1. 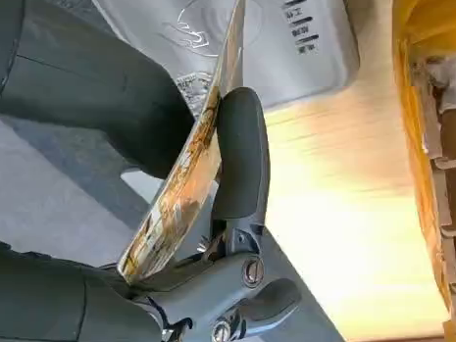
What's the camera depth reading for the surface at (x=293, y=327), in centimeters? That's 256.8 centimetres.
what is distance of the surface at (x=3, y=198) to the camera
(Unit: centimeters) I'd estimate 180.9 centimetres.
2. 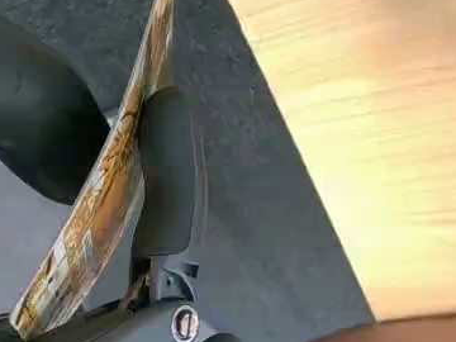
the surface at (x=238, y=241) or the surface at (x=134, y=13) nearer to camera Pretty sure it's the surface at (x=134, y=13).
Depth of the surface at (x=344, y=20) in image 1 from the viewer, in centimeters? Roughly 16.4 centimetres from the viewpoint.
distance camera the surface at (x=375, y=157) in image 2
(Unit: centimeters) Depth: 32.6 centimetres.
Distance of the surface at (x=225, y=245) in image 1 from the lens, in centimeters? Around 12.2 centimetres.
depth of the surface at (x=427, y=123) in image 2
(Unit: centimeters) It's roughly 30.3 centimetres from the lens.
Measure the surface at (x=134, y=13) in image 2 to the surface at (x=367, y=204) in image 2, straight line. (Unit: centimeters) Around 93.5 centimetres.
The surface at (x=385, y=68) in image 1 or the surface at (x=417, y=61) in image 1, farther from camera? The surface at (x=385, y=68) in image 1, I'd say.
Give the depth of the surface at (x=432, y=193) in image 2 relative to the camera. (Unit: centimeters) The camera is 35.1 centimetres from the surface at (x=432, y=193) in image 2.
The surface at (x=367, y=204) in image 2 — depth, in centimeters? Estimated at 36.4 centimetres.
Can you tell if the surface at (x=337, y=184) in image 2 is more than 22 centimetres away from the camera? Yes
